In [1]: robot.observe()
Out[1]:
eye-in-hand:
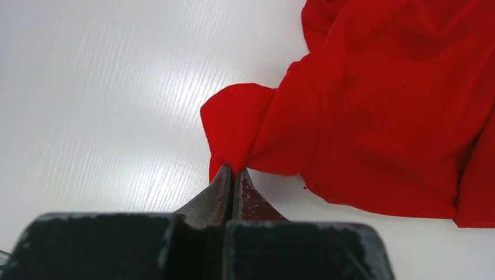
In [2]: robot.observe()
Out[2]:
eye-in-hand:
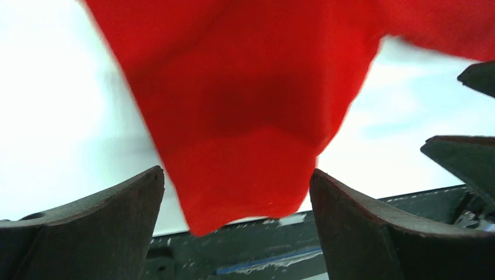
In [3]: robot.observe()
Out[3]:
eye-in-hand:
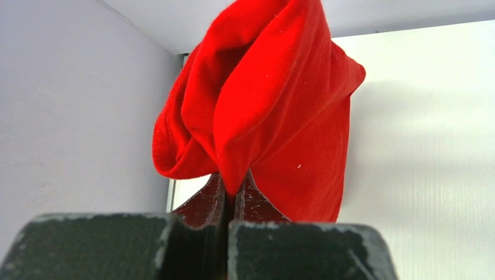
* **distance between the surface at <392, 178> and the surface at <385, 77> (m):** 0.14
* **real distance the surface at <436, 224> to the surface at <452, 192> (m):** 0.04
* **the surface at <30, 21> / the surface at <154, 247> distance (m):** 0.40
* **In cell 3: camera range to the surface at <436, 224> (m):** 0.31
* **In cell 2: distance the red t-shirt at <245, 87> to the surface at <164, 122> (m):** 0.06
